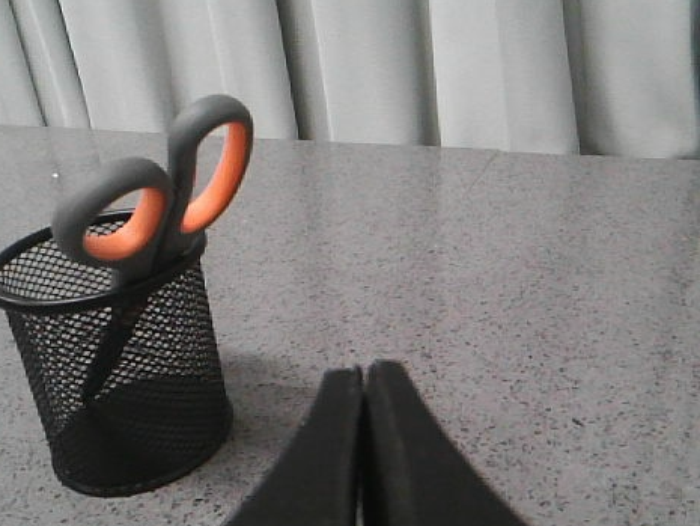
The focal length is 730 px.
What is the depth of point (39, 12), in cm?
81.9
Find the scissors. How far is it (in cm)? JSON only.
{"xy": [164, 226], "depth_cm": 26.6}
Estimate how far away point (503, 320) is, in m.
0.41
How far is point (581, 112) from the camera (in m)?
0.68
